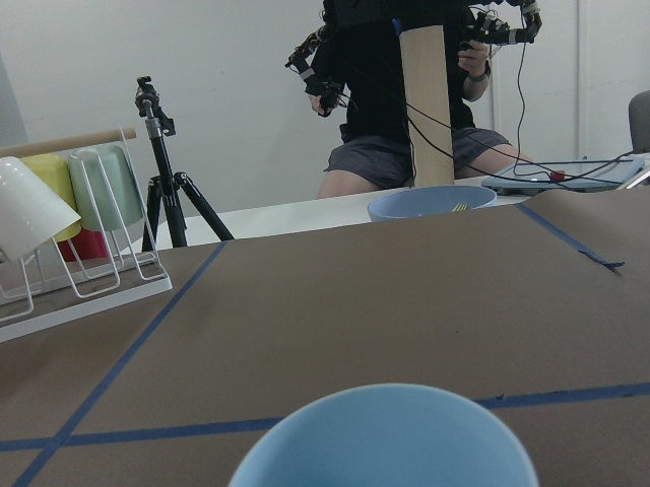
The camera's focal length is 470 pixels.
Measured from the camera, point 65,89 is 2408 millimeters away.
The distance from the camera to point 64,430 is 298 millimeters.
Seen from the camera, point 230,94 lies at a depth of 2409 millimeters.
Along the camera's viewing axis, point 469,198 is 769 millimeters out.
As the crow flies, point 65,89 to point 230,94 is 843 millimeters.
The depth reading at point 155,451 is 266 millimeters.
